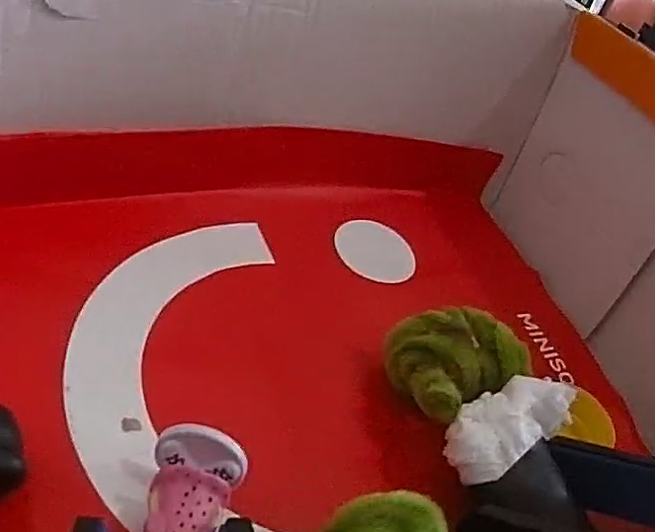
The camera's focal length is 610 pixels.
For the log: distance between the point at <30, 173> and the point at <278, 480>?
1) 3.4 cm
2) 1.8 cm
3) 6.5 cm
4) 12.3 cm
4)

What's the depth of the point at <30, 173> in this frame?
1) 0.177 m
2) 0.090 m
1)

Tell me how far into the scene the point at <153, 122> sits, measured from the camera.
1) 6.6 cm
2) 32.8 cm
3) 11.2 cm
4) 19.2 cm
4)

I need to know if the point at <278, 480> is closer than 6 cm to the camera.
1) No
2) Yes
1)

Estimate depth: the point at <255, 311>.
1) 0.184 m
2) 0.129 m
1)

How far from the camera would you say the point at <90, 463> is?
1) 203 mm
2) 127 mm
2)

